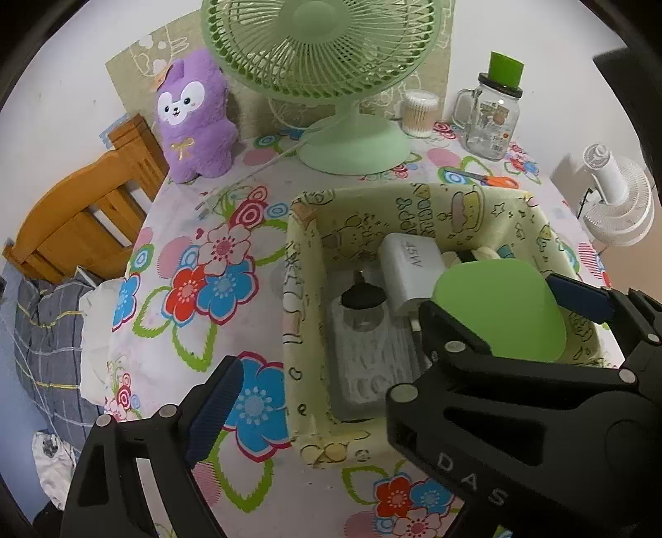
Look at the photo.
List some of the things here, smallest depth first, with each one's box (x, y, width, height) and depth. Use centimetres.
1. white 45W charger: [378, 233, 68, 84], 16.9 cm
2. glass mason jar mug: [451, 73, 72, 88], 28.1 cm
3. purple plush toy: [157, 49, 81, 134], 28.4 cm
4. orange handled scissors: [444, 167, 75, 22], 29.8 cm
5. cotton swab container: [402, 90, 37, 48], 30.7 cm

